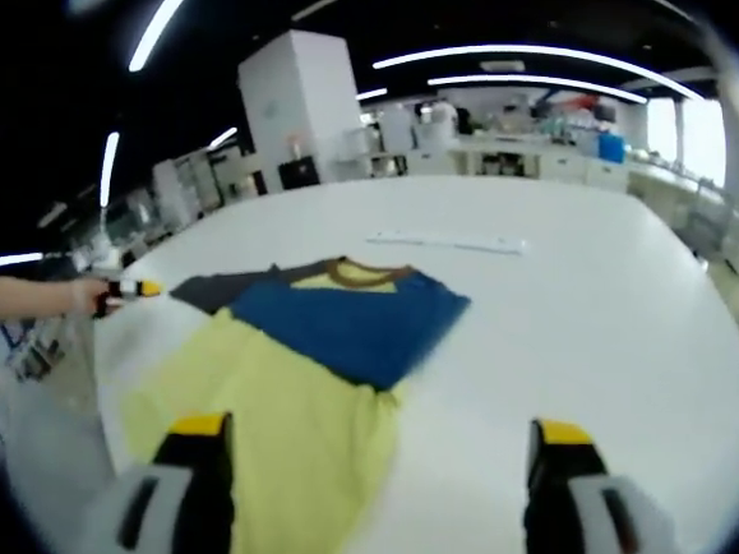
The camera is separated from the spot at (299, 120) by 2451 mm.
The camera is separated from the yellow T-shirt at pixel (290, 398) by 224 mm.
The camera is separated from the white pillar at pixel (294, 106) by 2382 mm.
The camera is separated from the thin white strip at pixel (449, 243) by 443 mm.
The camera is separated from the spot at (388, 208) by 687 mm.
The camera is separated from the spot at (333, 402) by 213 mm.
